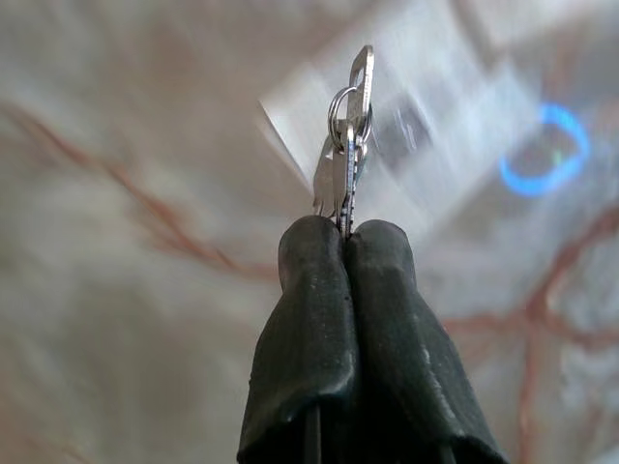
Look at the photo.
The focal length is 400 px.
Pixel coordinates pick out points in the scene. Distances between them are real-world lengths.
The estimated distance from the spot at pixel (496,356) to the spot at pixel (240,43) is 21.6 cm.
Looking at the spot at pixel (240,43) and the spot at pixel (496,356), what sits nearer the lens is the spot at pixel (240,43).
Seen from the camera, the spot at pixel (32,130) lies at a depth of 16.7 cm.
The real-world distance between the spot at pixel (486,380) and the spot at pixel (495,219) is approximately 10.1 cm.
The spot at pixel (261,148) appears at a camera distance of 17.8 cm.
